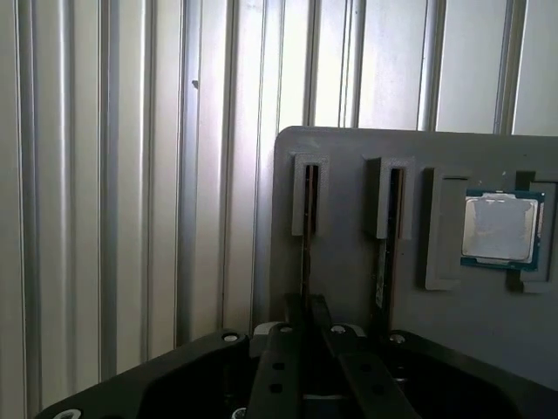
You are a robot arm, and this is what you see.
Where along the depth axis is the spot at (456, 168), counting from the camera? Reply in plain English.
Seen from the camera, the spot at (456, 168) lies at a depth of 15.8 centimetres.
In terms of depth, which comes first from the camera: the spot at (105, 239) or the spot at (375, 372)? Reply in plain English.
Looking at the spot at (105, 239) and the spot at (375, 372), what sits nearer the lens is the spot at (375, 372).
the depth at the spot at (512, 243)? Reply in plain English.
The camera's distance to the spot at (512, 243) comes out to 15.9 centimetres.
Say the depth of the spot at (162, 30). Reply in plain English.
The z-distance from the camera to the spot at (162, 30) is 16.6 centimetres.
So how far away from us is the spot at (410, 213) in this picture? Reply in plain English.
Relative to the camera, the spot at (410, 213) sits at a depth of 14.6 centimetres.
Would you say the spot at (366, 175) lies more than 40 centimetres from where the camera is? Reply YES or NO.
NO
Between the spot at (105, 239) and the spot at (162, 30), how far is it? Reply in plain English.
Between the spot at (162, 30) and the spot at (105, 239), the distance is 10.7 centimetres.
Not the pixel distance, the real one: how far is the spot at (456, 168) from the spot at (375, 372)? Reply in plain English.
Measured in 3D, the distance from the spot at (456, 168) to the spot at (375, 372) is 11.0 centimetres.
